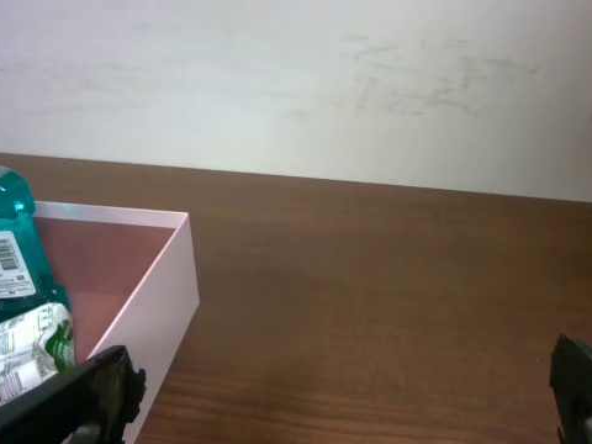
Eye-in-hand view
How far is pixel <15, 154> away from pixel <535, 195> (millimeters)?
Looks like 829 mm.
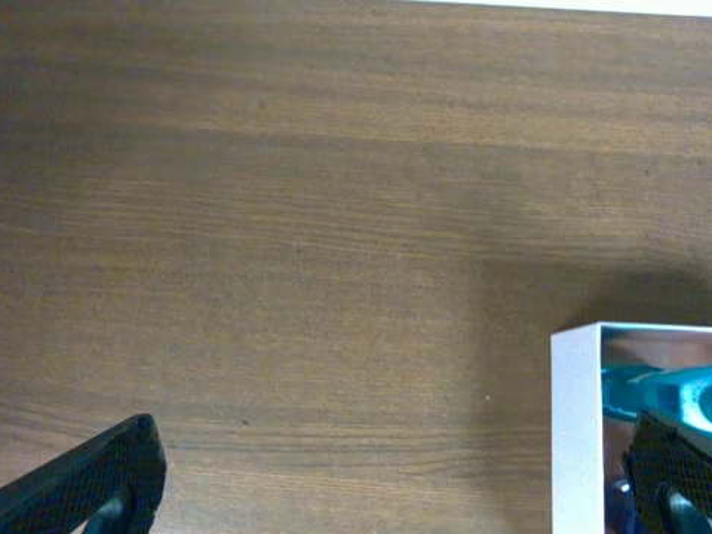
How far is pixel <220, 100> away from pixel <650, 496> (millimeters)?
Looks like 453 mm.
